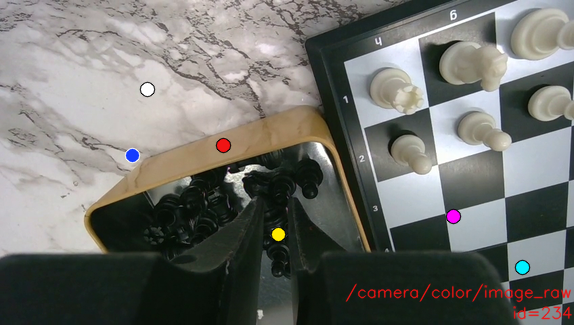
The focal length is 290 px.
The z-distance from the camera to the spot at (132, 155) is 16.8 centimetres.
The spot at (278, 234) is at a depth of 18.8 centimetres.
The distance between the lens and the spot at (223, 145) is 13.5 centimetres.
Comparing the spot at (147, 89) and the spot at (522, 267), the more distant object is the spot at (522, 267).
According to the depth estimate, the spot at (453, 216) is 16.3 centimetres from the camera.
